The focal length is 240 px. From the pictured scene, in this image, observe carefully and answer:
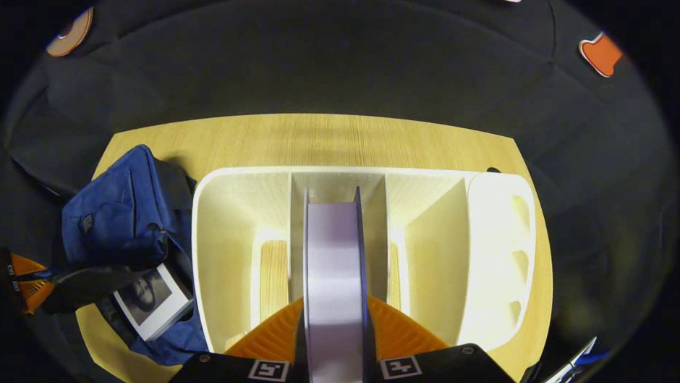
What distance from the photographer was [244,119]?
0.424m

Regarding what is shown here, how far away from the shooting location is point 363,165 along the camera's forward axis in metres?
0.400

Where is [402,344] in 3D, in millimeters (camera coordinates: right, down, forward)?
(30, 77, 80)

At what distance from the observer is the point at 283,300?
0.958 ft

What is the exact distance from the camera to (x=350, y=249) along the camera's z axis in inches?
5.03

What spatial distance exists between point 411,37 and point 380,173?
218mm

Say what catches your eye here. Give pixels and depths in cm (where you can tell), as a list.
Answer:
- bookshelf (226, 241): 23.1 cm
- schoolbag (112, 216)

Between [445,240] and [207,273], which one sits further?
[445,240]

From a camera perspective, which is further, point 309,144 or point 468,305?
point 309,144

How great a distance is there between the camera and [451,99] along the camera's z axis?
13.81 inches

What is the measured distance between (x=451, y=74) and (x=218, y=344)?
19.57 inches

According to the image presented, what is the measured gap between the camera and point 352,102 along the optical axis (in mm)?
388

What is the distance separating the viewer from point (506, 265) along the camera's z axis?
189 millimetres

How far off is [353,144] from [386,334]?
370mm

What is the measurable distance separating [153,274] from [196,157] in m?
0.262

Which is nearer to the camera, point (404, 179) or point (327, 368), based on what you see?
point (327, 368)

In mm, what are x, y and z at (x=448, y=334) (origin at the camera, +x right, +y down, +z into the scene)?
(118, 166, 179)

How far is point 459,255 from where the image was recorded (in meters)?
0.200
